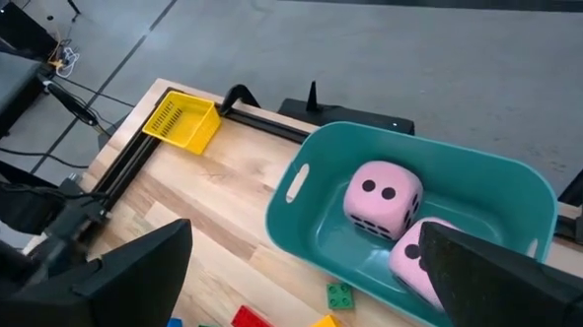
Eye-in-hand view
Looking at this frame, how far are the fingertips from the pink die near [383, 195]? Answer in cm. Tell me briefly.
Answer:
About 31.6 centimetres.
how far from the teal tub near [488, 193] are the gripper tips right now
Answer in cm. Tell me briefly.
Answer:
36.4 centimetres, roughly.
